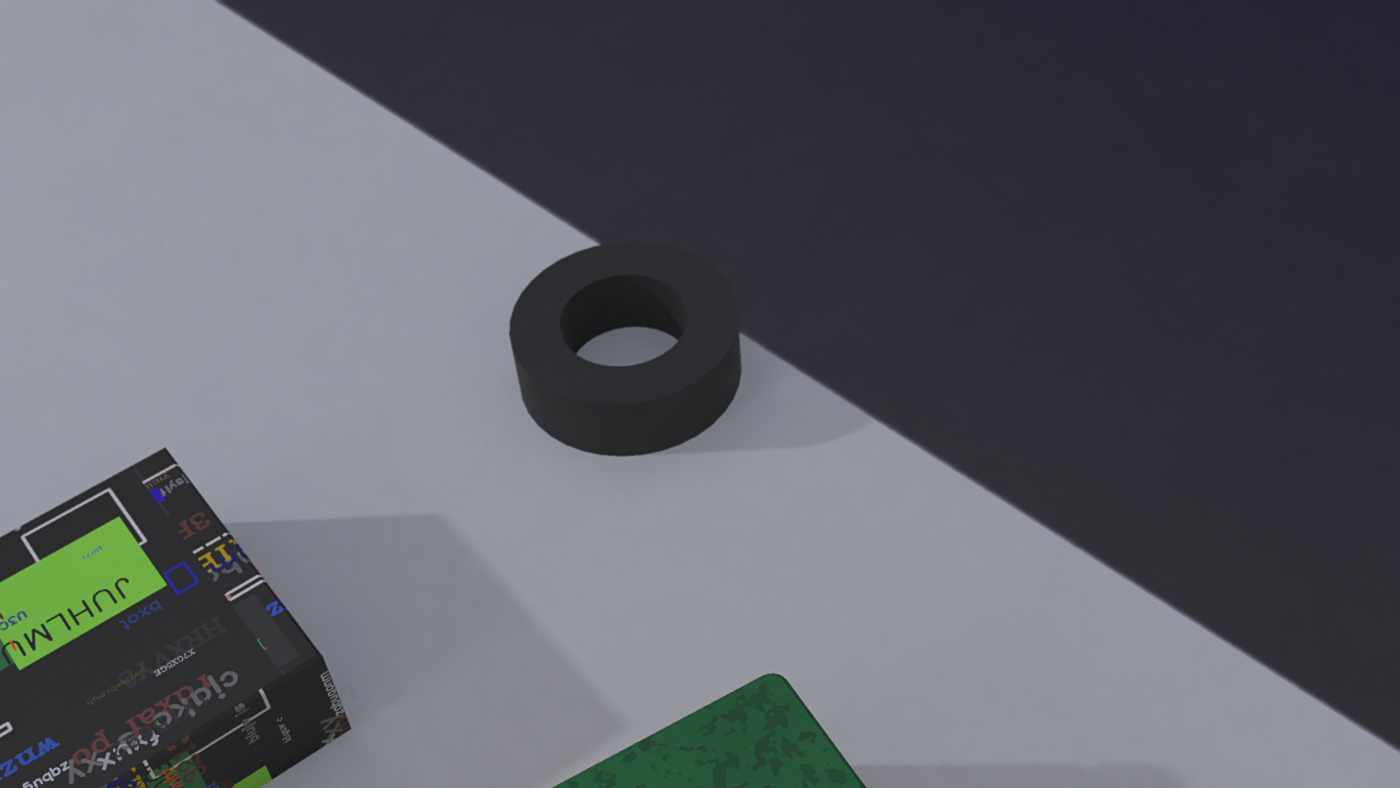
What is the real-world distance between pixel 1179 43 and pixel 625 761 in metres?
1.71

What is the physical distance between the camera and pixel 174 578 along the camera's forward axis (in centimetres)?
37.1

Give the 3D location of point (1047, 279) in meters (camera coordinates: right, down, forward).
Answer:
(0.332, -0.109, 1.652)

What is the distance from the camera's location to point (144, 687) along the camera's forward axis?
0.35 meters

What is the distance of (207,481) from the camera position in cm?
42.8

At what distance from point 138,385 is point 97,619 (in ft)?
0.34

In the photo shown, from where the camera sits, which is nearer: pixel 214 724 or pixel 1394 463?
pixel 214 724

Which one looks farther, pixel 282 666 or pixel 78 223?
pixel 78 223

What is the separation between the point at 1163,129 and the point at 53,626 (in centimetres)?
158.6

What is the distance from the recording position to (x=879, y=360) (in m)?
1.59

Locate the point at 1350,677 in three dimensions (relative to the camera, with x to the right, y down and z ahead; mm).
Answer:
(503, 219, 1338)

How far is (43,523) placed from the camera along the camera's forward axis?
38.3cm

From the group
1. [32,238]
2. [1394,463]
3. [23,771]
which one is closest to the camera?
[23,771]

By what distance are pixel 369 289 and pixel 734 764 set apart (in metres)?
0.20

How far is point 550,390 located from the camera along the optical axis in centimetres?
41.6

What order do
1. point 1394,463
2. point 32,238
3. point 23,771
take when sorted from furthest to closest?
point 1394,463, point 32,238, point 23,771

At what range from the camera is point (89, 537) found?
380 mm

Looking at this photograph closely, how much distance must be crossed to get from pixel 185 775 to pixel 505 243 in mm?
183

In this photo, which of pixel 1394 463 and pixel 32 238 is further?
pixel 1394 463

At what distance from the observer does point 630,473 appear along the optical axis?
0.42 meters

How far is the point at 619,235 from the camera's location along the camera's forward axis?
5.681ft

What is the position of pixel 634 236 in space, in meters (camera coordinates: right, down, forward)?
(-0.065, -0.157, 1.729)

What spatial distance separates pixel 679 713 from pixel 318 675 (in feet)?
0.25
